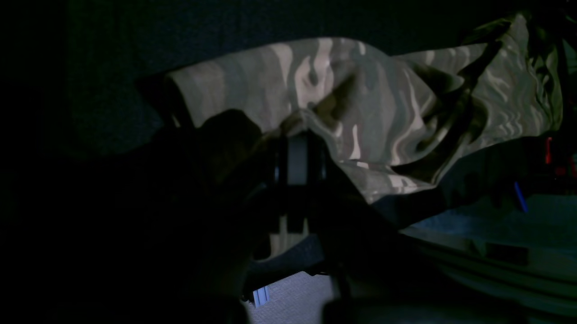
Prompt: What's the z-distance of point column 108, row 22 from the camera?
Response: 127 mm.

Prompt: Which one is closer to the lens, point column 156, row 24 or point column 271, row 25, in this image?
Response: Point column 156, row 24.

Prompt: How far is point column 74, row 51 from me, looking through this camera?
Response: 120 mm.

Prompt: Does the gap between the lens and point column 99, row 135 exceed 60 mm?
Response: Yes.

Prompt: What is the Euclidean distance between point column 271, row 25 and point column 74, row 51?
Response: 114 mm.

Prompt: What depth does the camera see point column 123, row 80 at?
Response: 130 mm.

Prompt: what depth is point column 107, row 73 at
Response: 127 mm.

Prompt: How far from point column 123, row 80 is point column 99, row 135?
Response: 32 mm.

